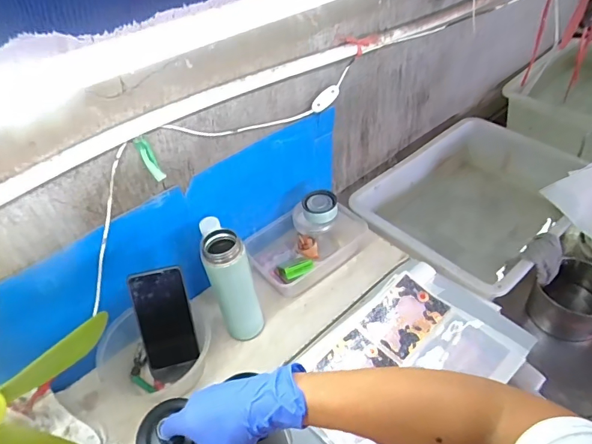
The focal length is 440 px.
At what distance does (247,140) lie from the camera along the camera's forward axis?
0.71 metres

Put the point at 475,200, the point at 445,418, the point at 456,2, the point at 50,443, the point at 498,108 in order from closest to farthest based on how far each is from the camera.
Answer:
1. the point at 445,418
2. the point at 50,443
3. the point at 456,2
4. the point at 475,200
5. the point at 498,108

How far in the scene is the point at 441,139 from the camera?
3.885ft

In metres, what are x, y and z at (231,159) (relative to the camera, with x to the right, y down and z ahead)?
(-0.104, -0.102, 0.710)

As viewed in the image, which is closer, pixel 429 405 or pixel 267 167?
pixel 429 405

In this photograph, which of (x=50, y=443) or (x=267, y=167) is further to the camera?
(x=267, y=167)

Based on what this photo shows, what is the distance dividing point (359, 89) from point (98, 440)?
740mm

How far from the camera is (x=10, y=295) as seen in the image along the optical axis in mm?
548

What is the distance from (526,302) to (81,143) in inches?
33.33

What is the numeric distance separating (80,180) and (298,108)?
370 millimetres

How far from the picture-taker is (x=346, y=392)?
0.36 metres

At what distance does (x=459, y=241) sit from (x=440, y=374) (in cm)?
79.3

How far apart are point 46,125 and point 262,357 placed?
1.486 ft

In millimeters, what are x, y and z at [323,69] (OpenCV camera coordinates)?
(47, -259, 747)

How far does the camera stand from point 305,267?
30.17 inches

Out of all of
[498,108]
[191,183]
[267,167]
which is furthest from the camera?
[498,108]

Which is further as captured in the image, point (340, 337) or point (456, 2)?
point (456, 2)

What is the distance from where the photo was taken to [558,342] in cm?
83.9

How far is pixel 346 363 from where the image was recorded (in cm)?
69.4

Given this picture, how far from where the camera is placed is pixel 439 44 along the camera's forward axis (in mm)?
1006

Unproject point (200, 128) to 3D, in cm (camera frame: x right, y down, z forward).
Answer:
(-13.8, -13.6, 63.4)

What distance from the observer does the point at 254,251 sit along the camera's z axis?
0.83 m

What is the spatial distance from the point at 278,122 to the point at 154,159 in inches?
9.05
